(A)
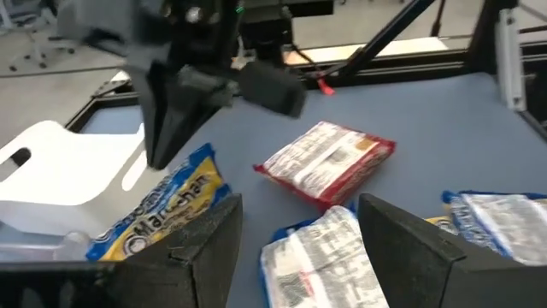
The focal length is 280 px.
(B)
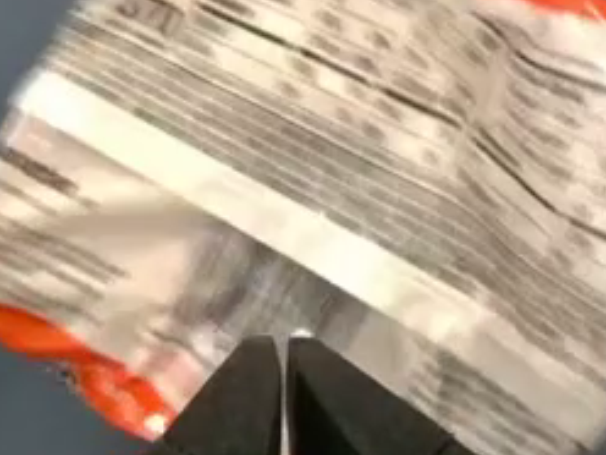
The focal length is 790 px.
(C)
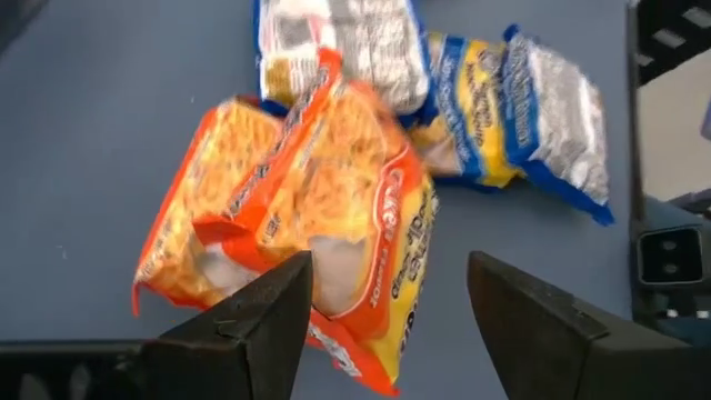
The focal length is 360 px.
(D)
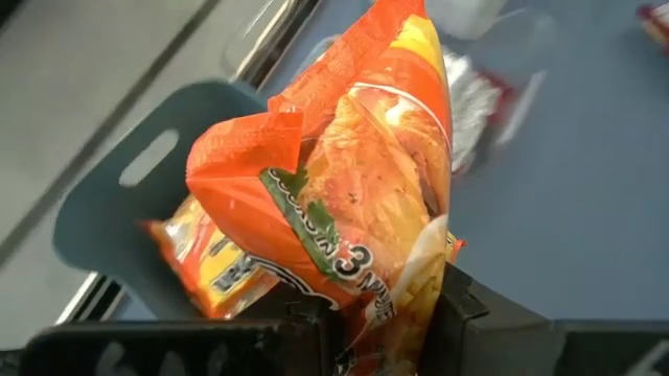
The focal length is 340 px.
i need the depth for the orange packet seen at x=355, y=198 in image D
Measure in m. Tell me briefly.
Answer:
0.068 m from the camera.
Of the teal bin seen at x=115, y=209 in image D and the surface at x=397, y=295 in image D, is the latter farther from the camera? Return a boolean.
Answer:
false
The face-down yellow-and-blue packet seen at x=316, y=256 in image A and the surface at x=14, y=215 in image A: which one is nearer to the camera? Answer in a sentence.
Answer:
The face-down yellow-and-blue packet seen at x=316, y=256 in image A is in front.
